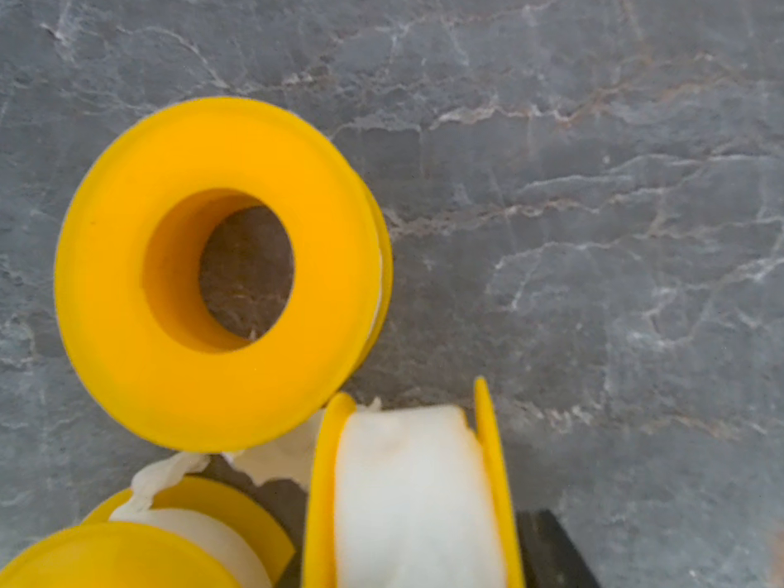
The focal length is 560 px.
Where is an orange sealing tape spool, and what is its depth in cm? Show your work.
Position in the image: (207, 392)
Opposite edges: (94, 396), (339, 152)
Size in the image = √((339 - 94)² + (396 - 152)²) = 346 px
Physical size ≈ 5.8 cm
Distance = focal length × physical size / size in the image = 560 × 5.8 / 346 = 9.4 cm
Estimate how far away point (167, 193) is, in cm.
10.0
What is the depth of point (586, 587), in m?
0.074
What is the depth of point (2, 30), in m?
0.128
